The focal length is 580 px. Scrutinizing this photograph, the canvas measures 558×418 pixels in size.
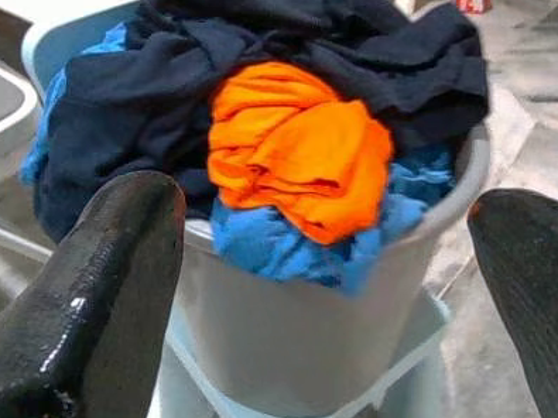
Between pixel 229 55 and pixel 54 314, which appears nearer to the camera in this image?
pixel 54 314

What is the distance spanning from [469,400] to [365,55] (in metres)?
0.681

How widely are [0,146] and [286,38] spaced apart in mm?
513

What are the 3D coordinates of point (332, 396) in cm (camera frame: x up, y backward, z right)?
(-19.2, -60.1, 5.6)

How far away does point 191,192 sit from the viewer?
0.409 m

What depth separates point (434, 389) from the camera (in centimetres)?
83.4

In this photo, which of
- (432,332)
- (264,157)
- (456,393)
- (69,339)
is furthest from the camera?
(456,393)

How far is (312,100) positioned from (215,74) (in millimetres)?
76

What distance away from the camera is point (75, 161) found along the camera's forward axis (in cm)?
41.7

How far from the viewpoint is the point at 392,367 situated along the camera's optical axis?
2.216ft

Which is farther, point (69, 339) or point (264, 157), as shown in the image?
point (264, 157)

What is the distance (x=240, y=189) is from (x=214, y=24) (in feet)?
0.523

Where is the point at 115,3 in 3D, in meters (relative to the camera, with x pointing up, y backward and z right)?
(0.197, -0.552, -0.157)

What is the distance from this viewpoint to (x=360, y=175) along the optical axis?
0.383 meters

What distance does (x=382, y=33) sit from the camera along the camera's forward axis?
605 millimetres

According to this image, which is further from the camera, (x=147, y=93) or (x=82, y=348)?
(x=147, y=93)

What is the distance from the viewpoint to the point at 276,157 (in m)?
0.391

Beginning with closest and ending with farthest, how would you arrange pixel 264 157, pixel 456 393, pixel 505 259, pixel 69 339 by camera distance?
pixel 69 339 → pixel 505 259 → pixel 264 157 → pixel 456 393

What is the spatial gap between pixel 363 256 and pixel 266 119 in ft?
0.408

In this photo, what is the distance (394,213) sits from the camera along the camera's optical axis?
1.308 ft

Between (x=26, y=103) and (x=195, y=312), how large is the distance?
0.493 meters

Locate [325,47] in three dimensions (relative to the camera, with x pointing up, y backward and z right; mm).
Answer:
(149, -526, 43)

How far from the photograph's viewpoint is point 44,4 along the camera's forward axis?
1.073 meters
